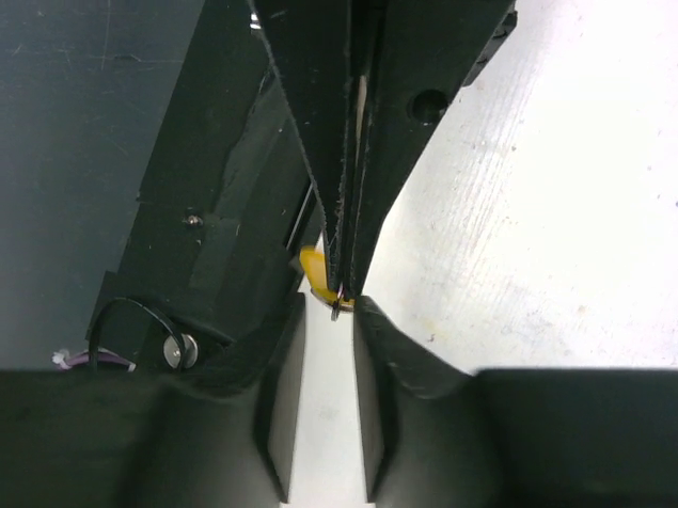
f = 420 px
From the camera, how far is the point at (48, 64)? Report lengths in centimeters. about 36.3 centimetres
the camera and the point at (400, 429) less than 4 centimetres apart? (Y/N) N
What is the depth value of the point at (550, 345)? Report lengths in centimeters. about 29.7 centimetres
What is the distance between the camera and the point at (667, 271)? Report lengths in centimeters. about 28.2 centimetres
